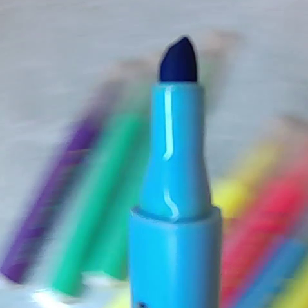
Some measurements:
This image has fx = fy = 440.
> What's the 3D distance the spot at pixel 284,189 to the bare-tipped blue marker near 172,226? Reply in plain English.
Taking depth into account, the spot at pixel 284,189 and the bare-tipped blue marker near 172,226 are 12.9cm apart.
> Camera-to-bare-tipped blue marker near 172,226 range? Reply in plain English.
The camera is separated from the bare-tipped blue marker near 172,226 by 6.0cm.
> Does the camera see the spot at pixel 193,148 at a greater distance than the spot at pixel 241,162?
No.
